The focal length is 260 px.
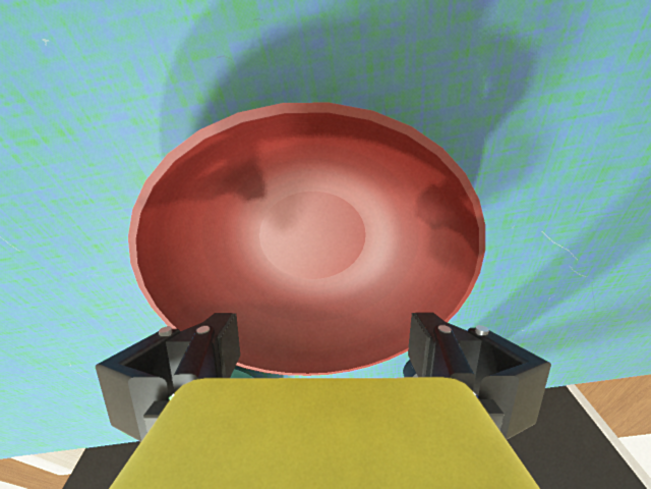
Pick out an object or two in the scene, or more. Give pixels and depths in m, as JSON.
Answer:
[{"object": "bowl", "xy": [308, 234], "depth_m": 0.170}]

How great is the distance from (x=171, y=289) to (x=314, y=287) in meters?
0.10

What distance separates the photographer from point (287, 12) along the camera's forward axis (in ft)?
0.36

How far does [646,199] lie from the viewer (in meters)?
0.17

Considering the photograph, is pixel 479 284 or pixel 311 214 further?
pixel 479 284

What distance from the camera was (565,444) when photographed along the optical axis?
0.45 meters

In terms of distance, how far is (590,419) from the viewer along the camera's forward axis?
0.47 m

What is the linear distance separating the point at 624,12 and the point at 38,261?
355 millimetres

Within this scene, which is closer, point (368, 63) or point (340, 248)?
point (368, 63)

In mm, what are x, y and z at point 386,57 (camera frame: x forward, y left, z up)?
(119, -28, 87)

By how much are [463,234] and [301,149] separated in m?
0.09

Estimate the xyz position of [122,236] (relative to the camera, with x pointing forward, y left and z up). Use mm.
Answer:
(168, 133, 5)

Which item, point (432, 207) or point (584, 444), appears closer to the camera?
point (432, 207)

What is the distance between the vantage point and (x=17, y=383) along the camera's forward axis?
0.26m

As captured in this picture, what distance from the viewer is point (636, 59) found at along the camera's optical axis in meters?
0.12

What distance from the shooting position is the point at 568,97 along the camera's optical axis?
133 mm

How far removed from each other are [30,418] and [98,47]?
43.5 cm

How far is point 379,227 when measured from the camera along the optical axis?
0.17m
